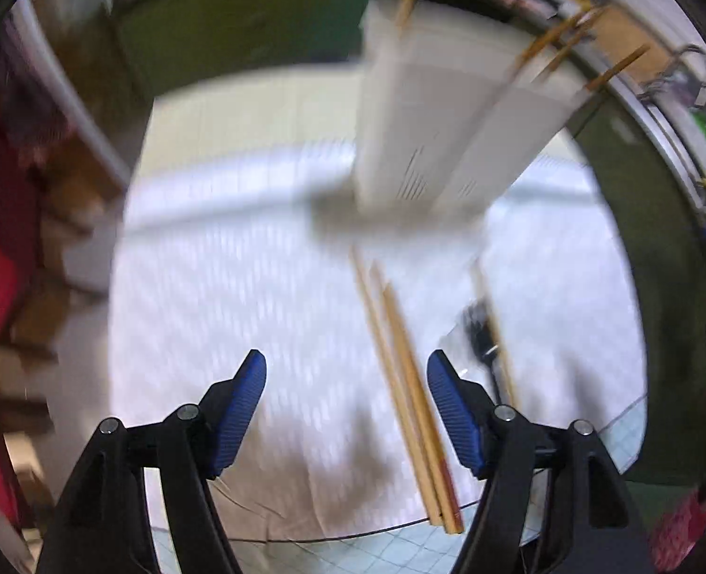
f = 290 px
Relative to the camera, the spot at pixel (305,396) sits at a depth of 20.1 centimeters.
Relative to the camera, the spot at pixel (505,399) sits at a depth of 21.2 centimeters.
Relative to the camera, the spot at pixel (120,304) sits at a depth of 20.4 centimeters.
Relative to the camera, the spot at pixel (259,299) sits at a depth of 21.9 centimeters.
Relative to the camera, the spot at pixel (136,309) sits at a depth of 20.5 centimeters.
